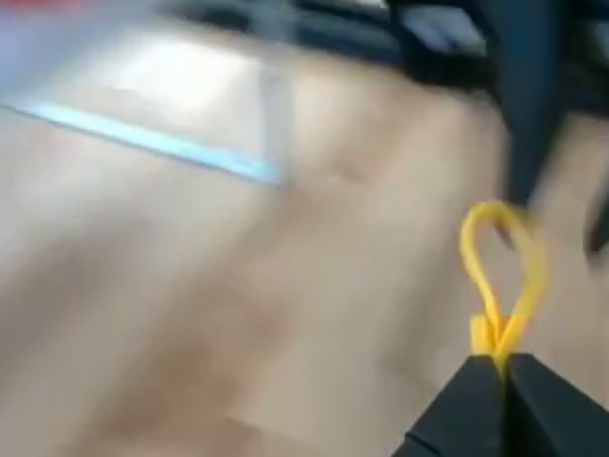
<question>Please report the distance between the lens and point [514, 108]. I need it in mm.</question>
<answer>Somewhere near 187 millimetres.</answer>
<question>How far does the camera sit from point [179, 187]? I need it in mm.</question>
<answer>Point [179, 187] sits about 385 millimetres away.</answer>
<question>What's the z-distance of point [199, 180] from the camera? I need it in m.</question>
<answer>It's roughly 0.390 metres from the lens.</answer>
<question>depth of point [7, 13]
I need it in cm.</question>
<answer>Point [7, 13] sits about 21.9 centimetres away.</answer>
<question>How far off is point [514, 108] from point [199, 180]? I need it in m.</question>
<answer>Around 0.235 metres, point to point.</answer>
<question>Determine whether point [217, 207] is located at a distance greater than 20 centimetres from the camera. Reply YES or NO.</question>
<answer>YES</answer>
